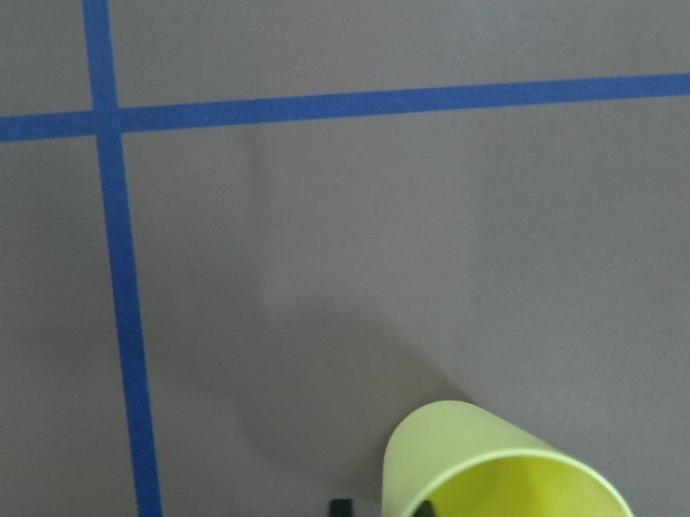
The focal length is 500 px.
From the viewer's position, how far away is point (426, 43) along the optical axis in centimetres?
22.0

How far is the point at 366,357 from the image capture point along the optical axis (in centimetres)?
22.3

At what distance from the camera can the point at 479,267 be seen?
0.23 m

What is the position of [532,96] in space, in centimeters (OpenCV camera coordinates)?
(8.4, -7.4, 22.5)

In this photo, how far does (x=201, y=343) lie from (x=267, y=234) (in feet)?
0.18

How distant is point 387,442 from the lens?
8.87 inches

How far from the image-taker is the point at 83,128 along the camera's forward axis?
8.14 inches

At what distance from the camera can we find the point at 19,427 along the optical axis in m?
0.21

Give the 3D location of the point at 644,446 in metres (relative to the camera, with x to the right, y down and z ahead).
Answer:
(0.142, 0.088, 0.237)

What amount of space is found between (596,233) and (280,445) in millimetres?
172

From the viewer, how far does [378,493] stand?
8.89 inches

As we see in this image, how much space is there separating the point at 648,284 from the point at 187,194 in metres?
0.21

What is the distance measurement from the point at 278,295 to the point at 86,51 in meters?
0.13

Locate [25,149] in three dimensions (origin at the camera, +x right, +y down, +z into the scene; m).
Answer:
(-0.131, -0.046, 0.205)

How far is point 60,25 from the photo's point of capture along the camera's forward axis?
0.672 feet

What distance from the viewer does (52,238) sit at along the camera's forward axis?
0.680 feet

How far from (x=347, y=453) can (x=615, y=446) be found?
127 mm

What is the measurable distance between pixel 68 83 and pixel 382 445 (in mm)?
204
